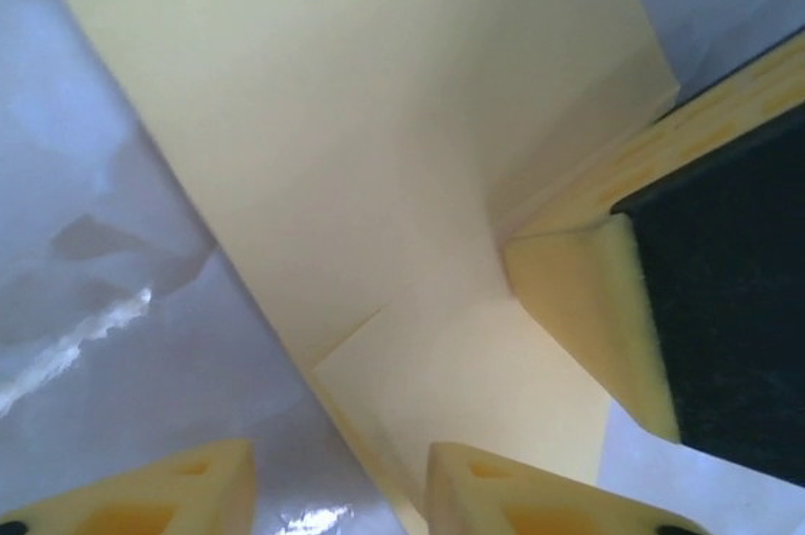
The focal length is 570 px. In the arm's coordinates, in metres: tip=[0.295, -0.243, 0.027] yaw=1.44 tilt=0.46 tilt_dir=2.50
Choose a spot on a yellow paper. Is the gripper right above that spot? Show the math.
Yellow paper: pixel (361, 89)
Spot straight below the gripper: (324, 437)
Error right in the picture ≈ 0.006 m
Error up in the picture ≈ 0.064 m
Picture right, in the arm's axes = (cos(yaw), sin(yaw)) = (cos(1.44), sin(1.44)) = (0.130, 0.991)
Picture up, in the arm's axes = (-sin(yaw), cos(yaw)) = (-0.991, 0.130)
Move = error right * picture right + error up * picture up = 0.006 * (0.130, 0.991) + 0.064 * (-0.991, 0.130) = (-0.063, 0.014) m
Target = tip + move = (0.295, -0.243) + (-0.063, 0.014) = (0.232, -0.229) m
Length of the move = sqrt((-0.063)^2 + 0.014^2) = 0.065 m
Lined up (within 0.02 m)? 0.065 >= 0.02, so no
